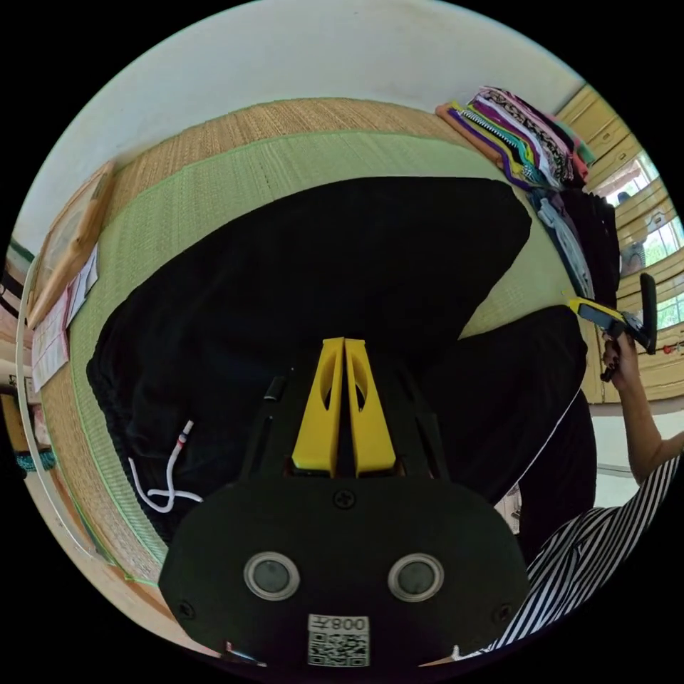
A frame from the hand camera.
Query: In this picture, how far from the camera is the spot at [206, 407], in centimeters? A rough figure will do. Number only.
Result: 26
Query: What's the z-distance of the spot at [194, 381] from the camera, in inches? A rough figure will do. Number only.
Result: 10
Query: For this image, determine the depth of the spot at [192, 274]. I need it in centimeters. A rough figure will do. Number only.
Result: 28
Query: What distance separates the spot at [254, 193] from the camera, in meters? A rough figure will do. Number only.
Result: 0.33
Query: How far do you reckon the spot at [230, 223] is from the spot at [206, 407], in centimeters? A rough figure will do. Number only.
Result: 33
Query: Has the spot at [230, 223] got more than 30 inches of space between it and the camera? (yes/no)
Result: No
